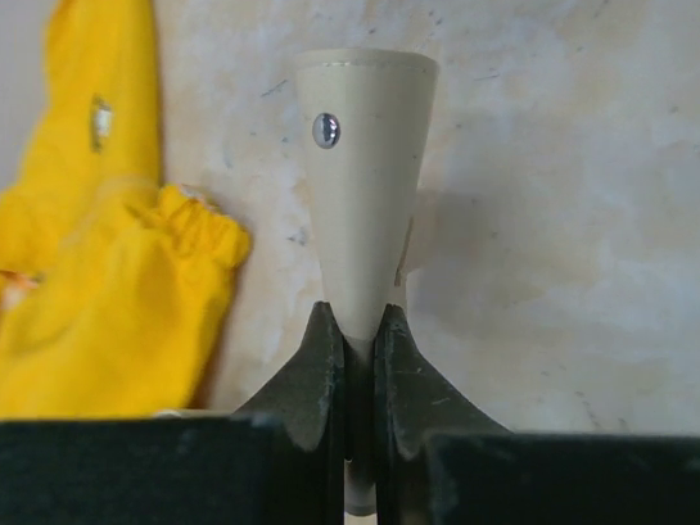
the card holder located at (366,184) distance from viewpoint (m):
0.107
the point at (604,82) observed depth (m):
0.188
depth at the point at (396,347) (m):
0.111
distance from camera to the point at (495,96) (m):
0.218
